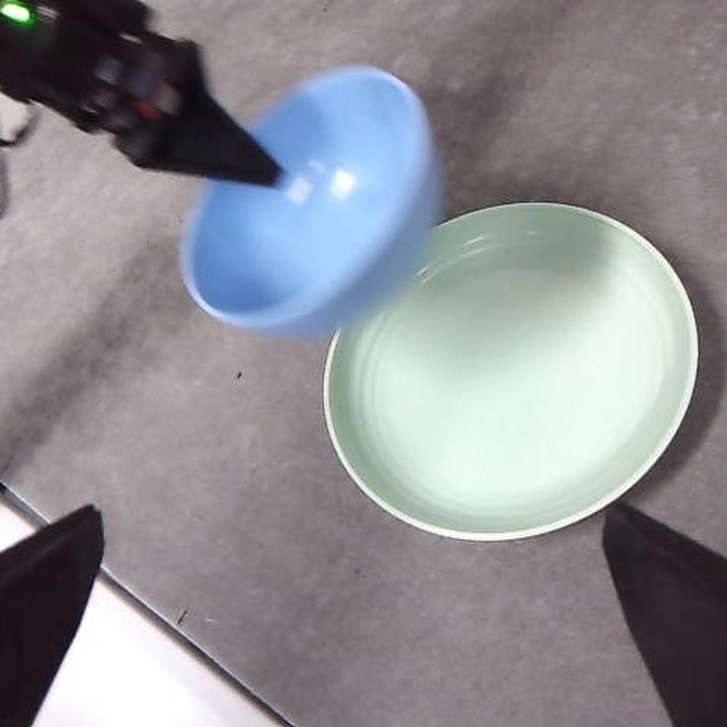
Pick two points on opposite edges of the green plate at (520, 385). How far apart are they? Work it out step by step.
Physical size: about 19.4 cm
Opposite edges: (389, 511), (645, 240)
Size in the image = sqrt((645 - 389)^2 + (511 - 240)^2) = 373 px
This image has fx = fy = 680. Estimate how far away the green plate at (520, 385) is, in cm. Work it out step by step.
Distance = focal length * physical size / size in the image = 680 * 19.4 / 373 = 35.4 cm
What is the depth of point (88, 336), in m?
0.56
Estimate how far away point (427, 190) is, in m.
0.31
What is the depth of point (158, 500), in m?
0.45
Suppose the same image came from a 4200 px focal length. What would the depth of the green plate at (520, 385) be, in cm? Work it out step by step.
Distance = focal length * physical size / size in the image = 4200 * 19.4 / 373 = 218.4 cm
